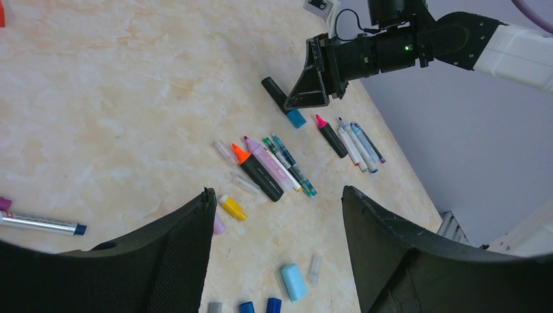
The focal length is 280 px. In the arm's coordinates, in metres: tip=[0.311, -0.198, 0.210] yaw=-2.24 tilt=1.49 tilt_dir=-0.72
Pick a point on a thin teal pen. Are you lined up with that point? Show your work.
Thin teal pen: at (296, 172)
Where the gripper would land, going straight down: (165, 265)
Offset right in the image ≈ 0.164 m
Offset up in the image ≈ 0.164 m
Image right, in the arm's axes = (cos(yaw), sin(yaw)) = (cos(-2.24), sin(-2.24)) = (-0.620, -0.784)
Image up, in the arm's axes = (-sin(yaw), cos(yaw)) = (0.784, -0.620)
Move = offset right * image right + offset up * image up = 0.164 * (-0.620, -0.784) + 0.164 * (0.784, -0.620) = (0.027, -0.230) m
Goal = tip + move = (0.311, -0.198) + (0.027, -0.230) = (0.338, -0.428) m
Length of the move = sqrt(0.027^2 + (-0.230)^2) = 0.232 m
Lined up (within 0.02 m)? 0.232 >= 0.02, so no
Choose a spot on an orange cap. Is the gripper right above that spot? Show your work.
Orange cap: at (242, 154)
Where the gripper would land, going straight down: (165, 265)
Offset right in the image ≈ 0.065 m
Offset up in the image ≈ 0.153 m
Image right, in the arm's axes = (cos(yaw), sin(yaw)) = (cos(-2.24), sin(-2.24)) = (-0.620, -0.784)
Image up, in the arm's axes = (-sin(yaw), cos(yaw)) = (0.784, -0.620)
Move = offset right * image right + offset up * image up = 0.065 * (-0.620, -0.784) + 0.153 * (0.784, -0.620) = (0.080, -0.146) m
Goal = tip + move = (0.311, -0.198) + (0.080, -0.146) = (0.391, -0.344) m
Length of the move = sqrt(0.080^2 + (-0.146)^2) = 0.166 m
Lined up (within 0.02 m)? 0.166 >= 0.02, so no
